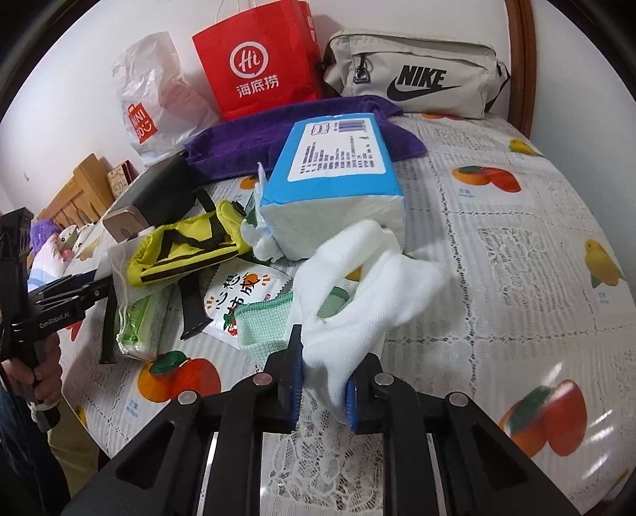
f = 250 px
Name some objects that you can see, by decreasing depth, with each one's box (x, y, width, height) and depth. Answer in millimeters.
- purple towel: [185, 95, 241, 85]; 372 mm
- yellow pouch: [127, 189, 123, 98]; 182 mm
- white snack packet: [203, 258, 88, 91]; 174 mm
- blue tissue package: [260, 113, 145, 147]; 148 mm
- green wet wipes pack: [117, 286, 55, 75]; 140 mm
- green mesh cloth: [234, 287, 115, 80]; 139 mm

